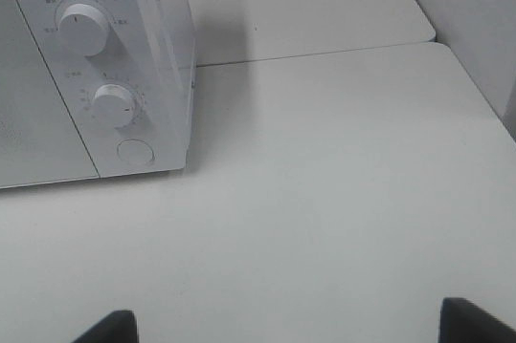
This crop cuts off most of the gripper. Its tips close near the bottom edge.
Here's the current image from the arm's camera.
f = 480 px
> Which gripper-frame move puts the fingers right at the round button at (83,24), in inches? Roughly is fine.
left: 6 in, up: 3 in, forward: 12 in
